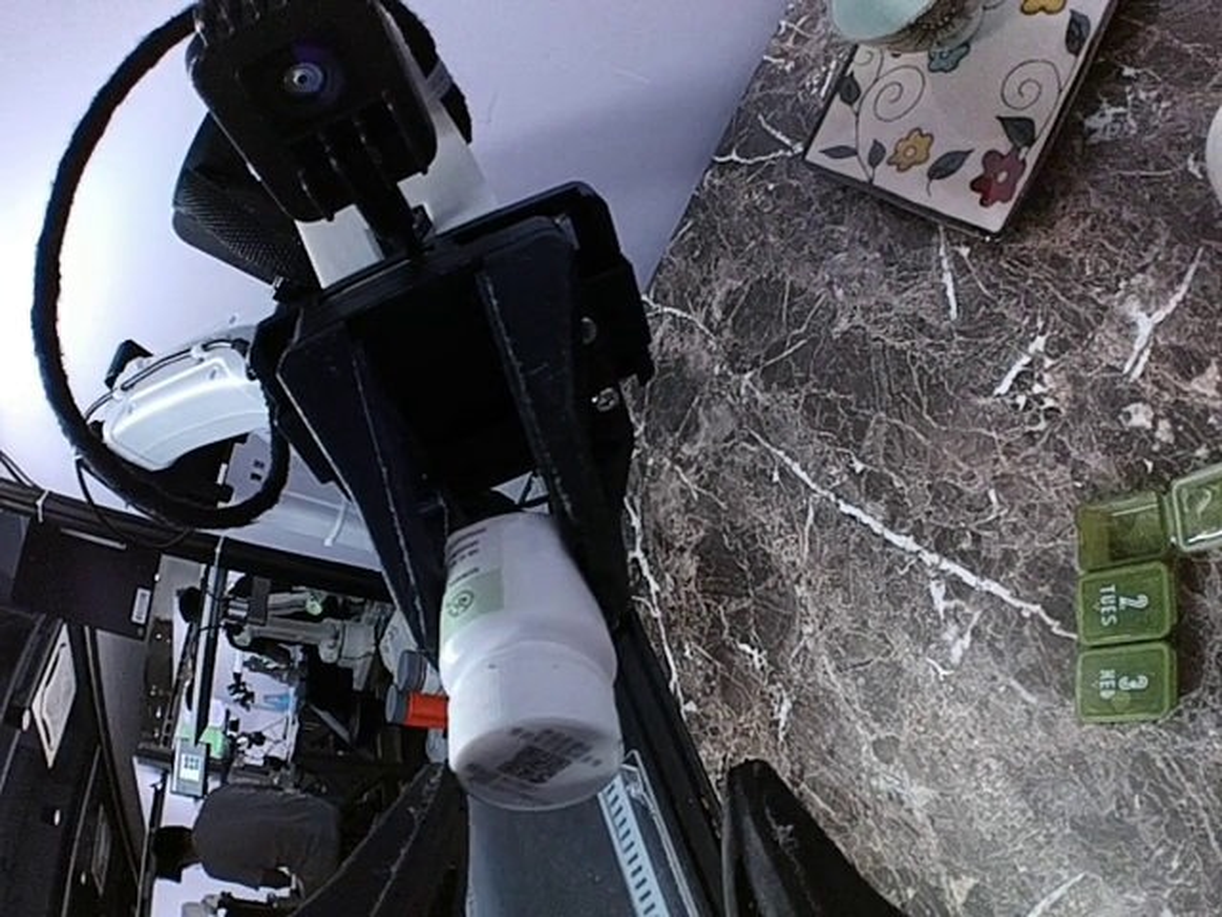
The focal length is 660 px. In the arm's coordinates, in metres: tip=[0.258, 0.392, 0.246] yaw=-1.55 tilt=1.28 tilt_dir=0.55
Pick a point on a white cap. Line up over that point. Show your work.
White cap: at (537, 744)
Going straight down, the gripper lands at: (595, 792)
Gap right in the picture ≈ 0.008 m (as if seen from straight overhead; perspective puts the point's pixel left of the landing spot)
Gap up in the picture ≈ 0.006 m
Picture right, in the arm's axes = (cos(yaw), sin(yaw)) = (cos(-1.55), sin(-1.55)) = (0.021, -1.000)
Picture up, in the arm's axes = (-sin(yaw), cos(yaw)) = (1.000, 0.021)
Move = gap right × picture right + gap up × picture up = 0.008 × (0.021, -1.000) + 0.006 × (1.000, 0.021) = (0.006, -0.008) m
Goal = tip + move = (0.258, 0.392) + (0.006, -0.008) = (0.264, 0.384) m
Distance to move = √(0.006² + (-0.008)²) = 0.010 m
Lined up to begin with (within 0.02 m)? 0.010 < 0.02, so yes
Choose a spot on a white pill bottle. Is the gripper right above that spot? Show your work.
White pill bottle: at (527, 654)
Going straight down, the gripper lands at: (595, 792)
Gap right in the picture ≈ 0.007 m (as if seen from straight overhead; perspective puts the point's pixel left of the landing spot)
Gap up in the picture ≈ 0.019 m
Picture right, in the arm's axes = (cos(yaw), sin(yaw)) = (cos(-1.55), sin(-1.55)) = (0.021, -1.000)
Picture up, in the arm's axes = (-sin(yaw), cos(yaw)) = (1.000, 0.021)
Move = gap right × picture right + gap up × picture up = 0.007 × (0.021, -1.000) + 0.019 × (1.000, 0.021) = (0.019, -0.007) m
Goal = tip + move = (0.258, 0.392) + (0.019, -0.007) = (0.277, 0.385) m
Distance to move = √(0.019² + (-0.007)²) = 0.02025 m
Lined up (within 0.02 m)? 0.02025 ≥ 0.02, so no
